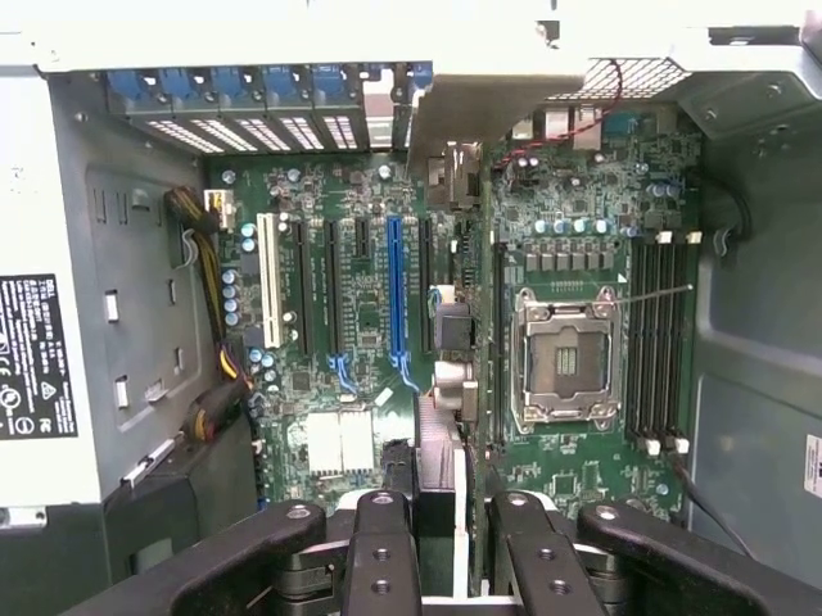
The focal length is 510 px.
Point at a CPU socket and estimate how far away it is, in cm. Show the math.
Location: (563, 340)
Edges: (565, 303), (565, 421)
Size in pixels = 421 − 303 = 118 px
Real size ≈ 8.3 cm
Depth = focal length × real size / size in pixels = 510 × 8.3 / 118 = 35.9 cm
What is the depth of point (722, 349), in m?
0.33
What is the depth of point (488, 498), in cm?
11.6
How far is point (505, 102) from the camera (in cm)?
8.7
